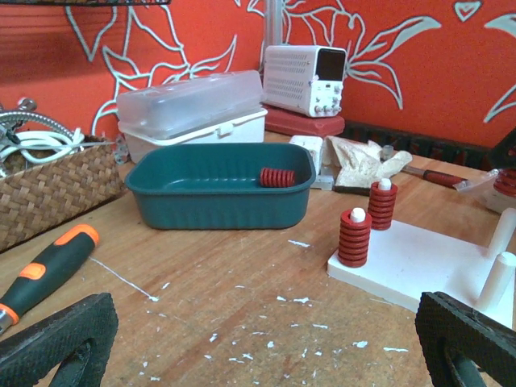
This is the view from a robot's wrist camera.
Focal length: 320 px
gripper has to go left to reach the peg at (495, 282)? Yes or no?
no
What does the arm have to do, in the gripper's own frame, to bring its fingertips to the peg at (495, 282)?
7.3 inches right, 3.9 inches down, 5.0 inches forward
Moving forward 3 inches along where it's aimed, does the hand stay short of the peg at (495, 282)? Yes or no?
yes
